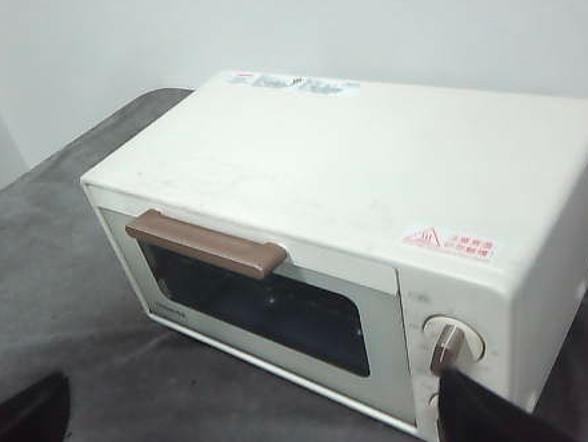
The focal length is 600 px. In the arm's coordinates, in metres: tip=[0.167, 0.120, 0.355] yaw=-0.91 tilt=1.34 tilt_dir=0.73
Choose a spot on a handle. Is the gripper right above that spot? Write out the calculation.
Handle: pixel (244, 257)
Spot straight below the gripper: below the image
Offset right in the image: about -0.041 m
Offset up in the image: about 0.234 m
Image right, in the arm's axes = (cos(yaw), sin(yaw)) = (cos(-0.91), sin(-0.91)) = (0.614, -0.790)
Image up, in the arm's axes = (-sin(yaw), cos(yaw)) = (0.790, 0.614)
Move = offset right * image right + offset up * image up = -0.041 * (0.614, -0.790) + 0.234 * (0.790, 0.614) = (0.160, 0.176) m
New position = tip + move = (0.167, 0.120) + (0.160, 0.176) = (0.327, 0.296) m
Length of the move = sqrt(0.160^2 + 0.176^2) = 0.238 m
Lined up (within 0.02 m)? 0.238 >= 0.02, so no
